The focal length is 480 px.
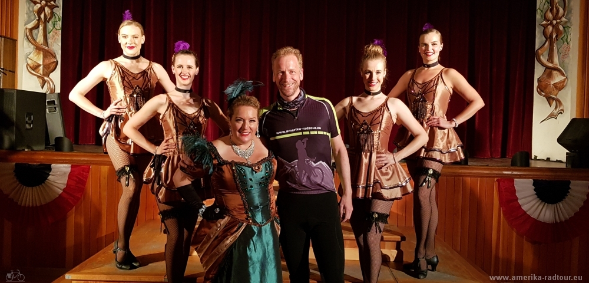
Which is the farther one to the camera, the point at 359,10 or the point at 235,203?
the point at 359,10

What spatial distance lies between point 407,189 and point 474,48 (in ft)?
14.1

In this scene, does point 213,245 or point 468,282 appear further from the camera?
point 468,282

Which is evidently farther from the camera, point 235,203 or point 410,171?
point 410,171

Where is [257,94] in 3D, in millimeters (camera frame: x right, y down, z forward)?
(-506, -641, 6531)

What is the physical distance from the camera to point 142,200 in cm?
412

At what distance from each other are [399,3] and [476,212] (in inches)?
128

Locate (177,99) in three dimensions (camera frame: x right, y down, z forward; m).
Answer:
(-0.62, -0.22, 2.58)

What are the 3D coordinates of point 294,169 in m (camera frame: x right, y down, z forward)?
(0.00, 0.13, 2.18)

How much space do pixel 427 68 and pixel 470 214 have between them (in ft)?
5.59

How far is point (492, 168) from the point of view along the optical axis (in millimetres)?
4000

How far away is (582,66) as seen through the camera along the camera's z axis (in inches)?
220

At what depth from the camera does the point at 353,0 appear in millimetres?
6355

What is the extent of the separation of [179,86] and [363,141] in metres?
1.02

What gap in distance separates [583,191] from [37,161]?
4.48m

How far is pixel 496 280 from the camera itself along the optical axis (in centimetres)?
419

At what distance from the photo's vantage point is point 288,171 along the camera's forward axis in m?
2.19

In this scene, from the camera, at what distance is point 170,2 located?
248 inches

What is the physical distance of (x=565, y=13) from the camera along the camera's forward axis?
5758mm

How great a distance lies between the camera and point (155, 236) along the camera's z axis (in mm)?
3643

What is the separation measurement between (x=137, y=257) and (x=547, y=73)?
209 inches

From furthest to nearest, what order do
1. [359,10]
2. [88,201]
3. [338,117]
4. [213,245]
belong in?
1. [359,10]
2. [88,201]
3. [338,117]
4. [213,245]

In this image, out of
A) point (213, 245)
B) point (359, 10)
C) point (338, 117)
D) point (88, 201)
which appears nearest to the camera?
point (213, 245)
